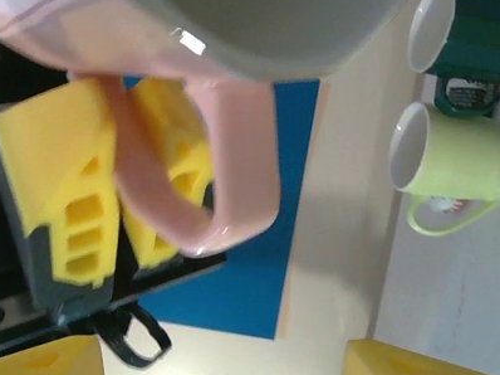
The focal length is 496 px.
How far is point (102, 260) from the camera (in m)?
0.148
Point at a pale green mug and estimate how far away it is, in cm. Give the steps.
Location: (457, 152)
Edges: (445, 233), (470, 120)
Size in pixels = √((470 - 445)² + (233 - 120)²) = 116 px
Real size ≈ 10.6 cm
Depth = focal length × real size / size in pixels = 496 × 10.6 / 116 = 45.3 cm
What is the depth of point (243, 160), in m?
0.091
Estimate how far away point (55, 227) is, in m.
0.128
